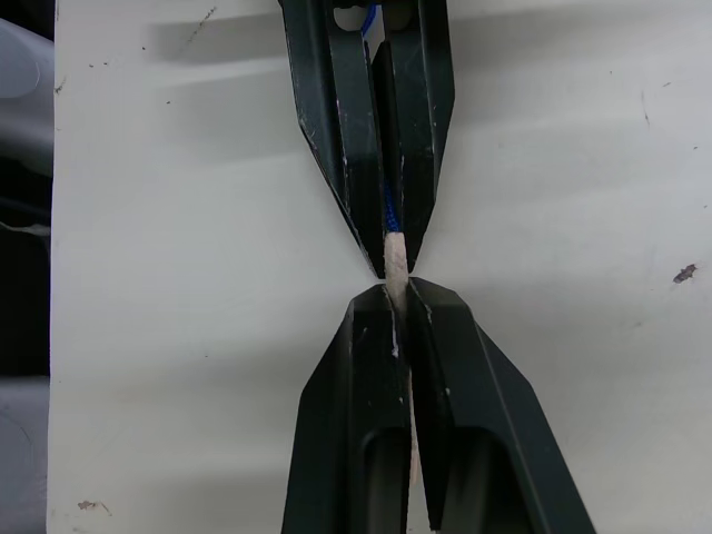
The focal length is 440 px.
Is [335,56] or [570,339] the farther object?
[570,339]

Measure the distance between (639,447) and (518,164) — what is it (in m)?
0.076

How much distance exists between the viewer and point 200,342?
108 mm

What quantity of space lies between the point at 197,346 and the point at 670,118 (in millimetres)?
143

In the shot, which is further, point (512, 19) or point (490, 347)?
point (512, 19)

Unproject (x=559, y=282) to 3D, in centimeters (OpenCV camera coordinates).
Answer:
(5.2, 0.5, 11.1)

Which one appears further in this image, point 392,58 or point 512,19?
point 512,19

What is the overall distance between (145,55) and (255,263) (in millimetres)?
71

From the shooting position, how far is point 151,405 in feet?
0.344

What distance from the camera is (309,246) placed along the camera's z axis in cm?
11.2

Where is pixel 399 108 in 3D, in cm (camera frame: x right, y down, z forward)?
(0.9, -3.2, 9.0)

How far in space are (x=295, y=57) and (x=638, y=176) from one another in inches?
3.78

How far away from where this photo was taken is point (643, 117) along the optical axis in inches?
4.79

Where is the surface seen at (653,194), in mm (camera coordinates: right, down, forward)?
(81, -19, 117)

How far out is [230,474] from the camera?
0.337ft

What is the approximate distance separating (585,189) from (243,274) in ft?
0.308

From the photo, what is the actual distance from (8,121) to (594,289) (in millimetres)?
373

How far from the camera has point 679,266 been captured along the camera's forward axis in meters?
0.112

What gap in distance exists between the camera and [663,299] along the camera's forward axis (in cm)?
11.0

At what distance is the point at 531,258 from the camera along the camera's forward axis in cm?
11.2

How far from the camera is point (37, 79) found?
0.991 ft
